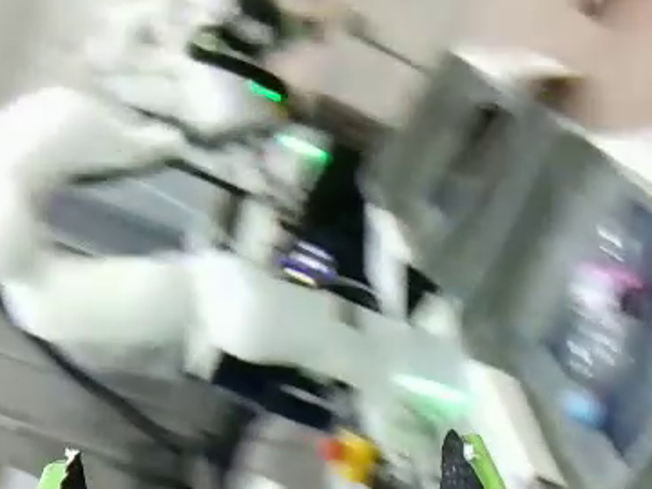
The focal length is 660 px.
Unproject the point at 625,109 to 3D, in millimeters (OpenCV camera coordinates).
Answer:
(304, -139, 614)

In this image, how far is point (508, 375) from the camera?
0.55m

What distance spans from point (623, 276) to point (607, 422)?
0.410 ft

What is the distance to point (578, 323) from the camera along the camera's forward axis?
570 millimetres

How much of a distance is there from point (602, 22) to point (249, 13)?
1.356 ft

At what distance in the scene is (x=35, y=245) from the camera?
0.80 meters

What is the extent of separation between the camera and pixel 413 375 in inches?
36.21

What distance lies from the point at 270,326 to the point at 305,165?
111.5cm

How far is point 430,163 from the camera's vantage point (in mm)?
902

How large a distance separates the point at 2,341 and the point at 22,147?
317.8cm

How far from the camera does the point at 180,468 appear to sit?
2.88 m

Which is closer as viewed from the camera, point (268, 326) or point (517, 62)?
point (517, 62)

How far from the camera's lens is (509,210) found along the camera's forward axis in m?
0.59

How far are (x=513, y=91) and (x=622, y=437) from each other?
1.170 ft

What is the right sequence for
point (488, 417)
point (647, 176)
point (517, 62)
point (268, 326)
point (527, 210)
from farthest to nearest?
point (268, 326) → point (517, 62) → point (527, 210) → point (488, 417) → point (647, 176)

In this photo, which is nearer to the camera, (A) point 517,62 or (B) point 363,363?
(A) point 517,62

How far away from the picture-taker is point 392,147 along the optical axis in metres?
0.91

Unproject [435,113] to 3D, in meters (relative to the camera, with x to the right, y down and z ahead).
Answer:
(0.152, -0.180, 0.890)

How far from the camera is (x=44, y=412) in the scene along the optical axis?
326.2cm

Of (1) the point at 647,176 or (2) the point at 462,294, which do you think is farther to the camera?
(2) the point at 462,294

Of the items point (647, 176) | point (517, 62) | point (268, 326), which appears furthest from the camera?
point (268, 326)

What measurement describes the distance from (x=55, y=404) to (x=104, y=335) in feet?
9.48

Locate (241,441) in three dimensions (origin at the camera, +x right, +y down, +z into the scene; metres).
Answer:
(-0.388, 0.925, 3.005)
